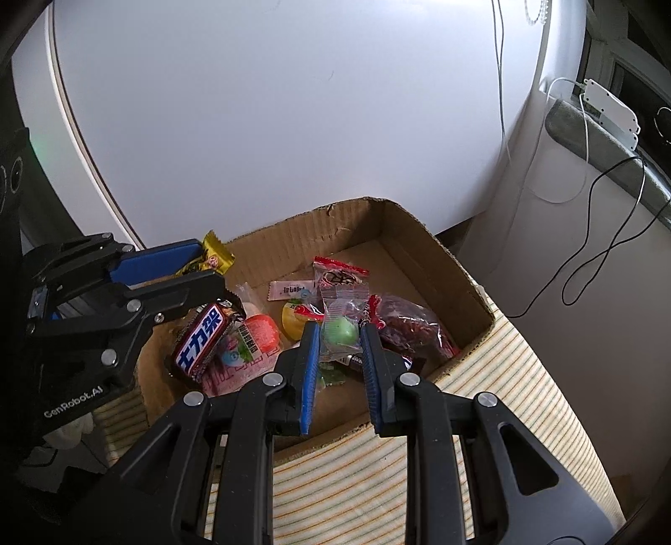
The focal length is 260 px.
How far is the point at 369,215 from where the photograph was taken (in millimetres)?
263

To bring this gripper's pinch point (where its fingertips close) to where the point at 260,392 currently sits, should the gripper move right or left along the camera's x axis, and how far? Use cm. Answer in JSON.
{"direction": "left", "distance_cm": 2.5}

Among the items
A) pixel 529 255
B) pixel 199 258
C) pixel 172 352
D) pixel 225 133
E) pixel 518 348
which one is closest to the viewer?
pixel 199 258

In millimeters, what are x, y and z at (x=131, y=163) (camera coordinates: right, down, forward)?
(-161, -79, 142)

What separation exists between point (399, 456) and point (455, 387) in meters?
0.08

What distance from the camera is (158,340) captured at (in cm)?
18.3

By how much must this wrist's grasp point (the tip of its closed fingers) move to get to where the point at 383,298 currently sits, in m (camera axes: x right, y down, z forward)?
(0.035, -0.010, 0.067)

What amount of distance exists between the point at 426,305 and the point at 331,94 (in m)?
0.22

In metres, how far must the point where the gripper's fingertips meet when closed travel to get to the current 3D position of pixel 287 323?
0.09

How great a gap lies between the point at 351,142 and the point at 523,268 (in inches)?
19.65

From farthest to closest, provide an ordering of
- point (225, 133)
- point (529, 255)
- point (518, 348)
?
1. point (529, 255)
2. point (518, 348)
3. point (225, 133)

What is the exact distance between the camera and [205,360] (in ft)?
0.51

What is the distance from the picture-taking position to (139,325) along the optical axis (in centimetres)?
8.0

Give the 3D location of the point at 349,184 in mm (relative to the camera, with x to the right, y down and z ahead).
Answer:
(14, -92, 286)

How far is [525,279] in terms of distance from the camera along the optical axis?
1.601 ft

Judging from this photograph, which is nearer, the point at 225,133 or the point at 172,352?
the point at 172,352

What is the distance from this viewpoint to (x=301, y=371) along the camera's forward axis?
82 millimetres

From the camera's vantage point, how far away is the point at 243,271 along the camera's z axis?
234mm

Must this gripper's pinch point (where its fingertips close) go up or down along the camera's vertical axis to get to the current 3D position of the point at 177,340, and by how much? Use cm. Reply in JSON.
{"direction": "down", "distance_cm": 2.0}

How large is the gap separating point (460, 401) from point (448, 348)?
122 millimetres

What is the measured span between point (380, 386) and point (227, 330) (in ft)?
0.42

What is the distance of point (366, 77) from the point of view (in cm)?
19.3

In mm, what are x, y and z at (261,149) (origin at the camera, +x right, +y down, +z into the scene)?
(-67, -100, 202)

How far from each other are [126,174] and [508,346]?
37.9 centimetres

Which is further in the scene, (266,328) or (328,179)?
(328,179)

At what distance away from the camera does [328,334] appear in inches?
4.90

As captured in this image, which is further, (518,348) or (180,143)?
(518,348)
